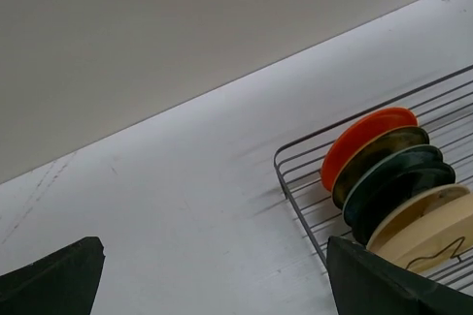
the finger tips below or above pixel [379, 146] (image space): below
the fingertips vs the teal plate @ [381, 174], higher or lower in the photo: lower
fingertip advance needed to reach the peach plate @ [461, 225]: 5.6in
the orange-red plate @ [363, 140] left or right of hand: right
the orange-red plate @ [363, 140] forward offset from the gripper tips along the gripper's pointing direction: 11.2in
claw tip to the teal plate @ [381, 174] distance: 14.6in
